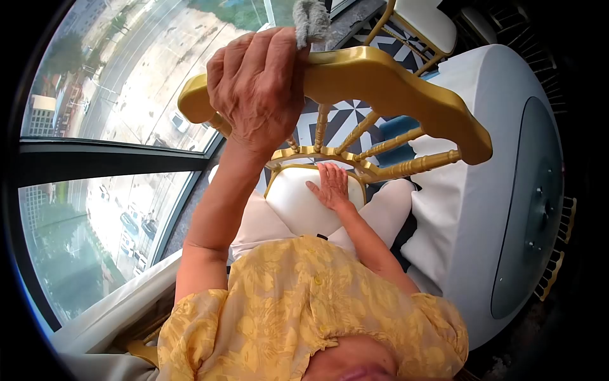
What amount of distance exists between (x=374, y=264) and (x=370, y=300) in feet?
0.696

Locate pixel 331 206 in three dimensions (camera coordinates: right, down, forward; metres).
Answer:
(0.074, 0.058, 0.566)

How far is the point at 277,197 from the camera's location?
0.627 metres

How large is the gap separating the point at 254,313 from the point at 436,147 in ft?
2.297

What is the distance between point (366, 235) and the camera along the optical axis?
472mm

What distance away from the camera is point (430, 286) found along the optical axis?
1.584ft

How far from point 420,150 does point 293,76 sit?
610 mm

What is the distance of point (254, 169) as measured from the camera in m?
0.224

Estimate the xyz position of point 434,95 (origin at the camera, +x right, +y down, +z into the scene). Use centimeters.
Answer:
(14.6, -10.4, 16.7)

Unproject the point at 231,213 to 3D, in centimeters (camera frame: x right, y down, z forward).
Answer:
(-10.0, 3.6, 24.6)

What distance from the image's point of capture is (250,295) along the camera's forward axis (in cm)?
22.7

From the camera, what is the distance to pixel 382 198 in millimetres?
635

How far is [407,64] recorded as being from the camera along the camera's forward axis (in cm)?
99.6

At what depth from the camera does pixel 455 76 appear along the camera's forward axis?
454mm

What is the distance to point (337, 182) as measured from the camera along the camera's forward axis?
1.949 feet

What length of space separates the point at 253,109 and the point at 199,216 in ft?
0.580

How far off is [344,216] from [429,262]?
30.6 cm
